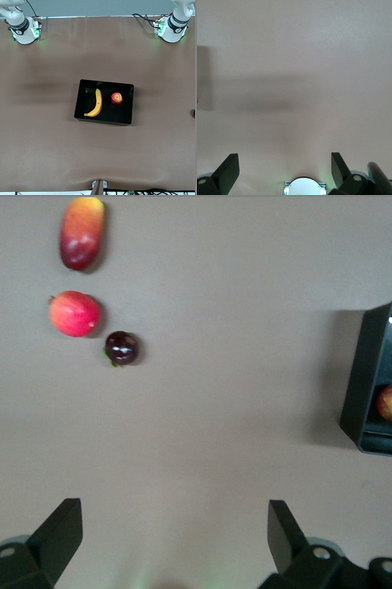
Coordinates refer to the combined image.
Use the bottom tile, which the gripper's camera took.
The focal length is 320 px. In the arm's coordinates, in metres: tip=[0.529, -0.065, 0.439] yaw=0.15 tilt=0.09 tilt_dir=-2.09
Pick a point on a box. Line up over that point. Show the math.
Box: pixel (367, 385)
Going straight down, the gripper lands at: (201, 393)
Offset right in the picture ≈ 0.268 m
Offset up in the picture ≈ 0.021 m
Picture right, in the arm's axes = (cos(yaw), sin(yaw)) = (cos(0.15), sin(0.15)) = (0.989, 0.149)
Picture up, in the arm's axes = (-sin(yaw), cos(yaw)) = (-0.149, 0.989)
Move = offset right × picture right + offset up × picture up = 0.268 × (0.989, 0.149) + 0.021 × (-0.149, 0.989) = (0.262, 0.061) m
New position = tip + move = (0.529, -0.065) + (0.262, 0.061) = (0.791, -0.004) m
Length of the move = √(0.262² + 0.061²) = 0.269 m
Lined up to begin with (within 0.02 m)? 0.269 ≥ 0.02, so no
